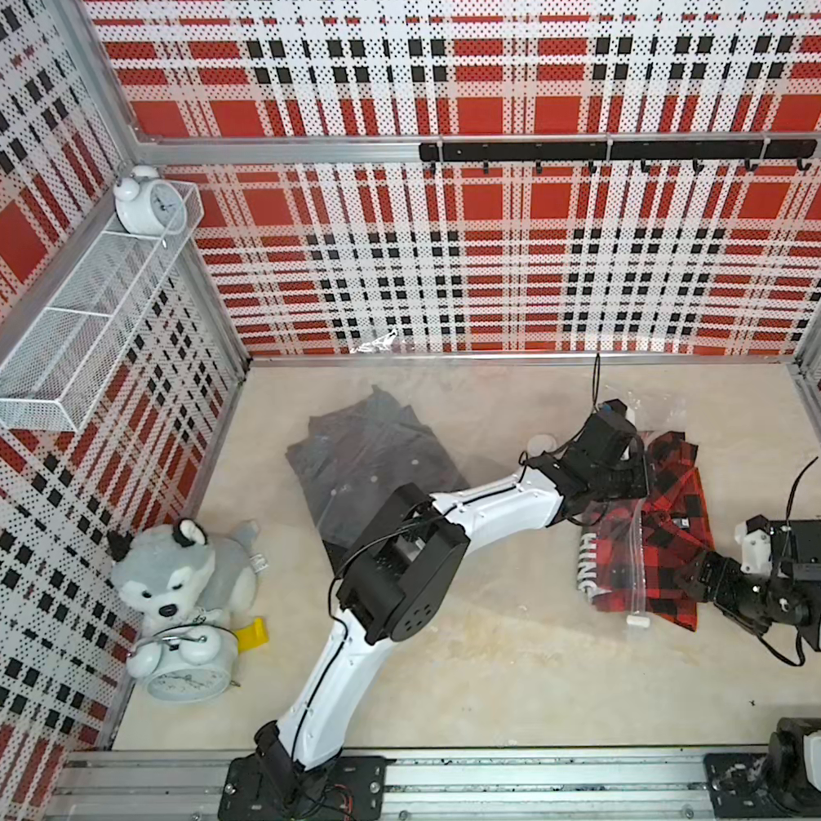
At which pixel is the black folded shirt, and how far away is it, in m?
(352, 450), 1.021 m
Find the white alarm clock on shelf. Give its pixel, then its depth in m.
(146, 203), 0.810 m
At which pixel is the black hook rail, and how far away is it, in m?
(537, 153), 0.904 m
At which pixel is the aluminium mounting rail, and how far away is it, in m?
(429, 792), 0.760 m
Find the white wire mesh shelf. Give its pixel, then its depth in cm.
(59, 369), 70.7 cm
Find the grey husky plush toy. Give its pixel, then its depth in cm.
(176, 573), 73.9 cm
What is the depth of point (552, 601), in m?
0.905
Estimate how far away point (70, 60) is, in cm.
79.7
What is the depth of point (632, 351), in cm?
127.7
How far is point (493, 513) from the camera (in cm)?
63.0
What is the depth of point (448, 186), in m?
0.991
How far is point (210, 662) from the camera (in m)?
0.749
